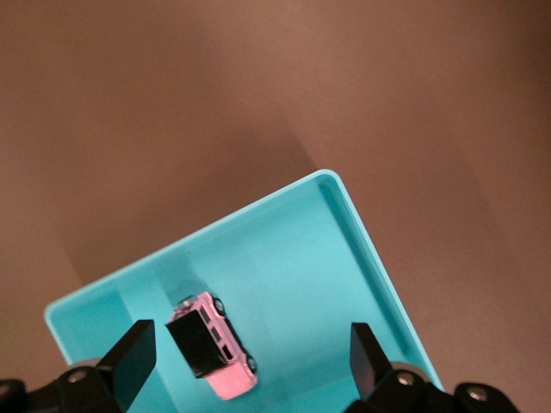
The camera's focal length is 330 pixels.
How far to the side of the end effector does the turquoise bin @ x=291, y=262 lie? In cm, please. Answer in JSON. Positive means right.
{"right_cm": 2.9}
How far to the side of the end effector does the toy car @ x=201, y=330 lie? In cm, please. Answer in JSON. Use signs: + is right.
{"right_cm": -6.9}
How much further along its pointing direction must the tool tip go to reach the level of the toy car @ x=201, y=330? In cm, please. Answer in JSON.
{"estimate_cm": 18.4}
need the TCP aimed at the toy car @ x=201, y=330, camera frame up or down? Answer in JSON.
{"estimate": "down"}
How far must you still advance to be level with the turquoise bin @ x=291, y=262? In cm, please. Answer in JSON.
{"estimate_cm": 22.5}
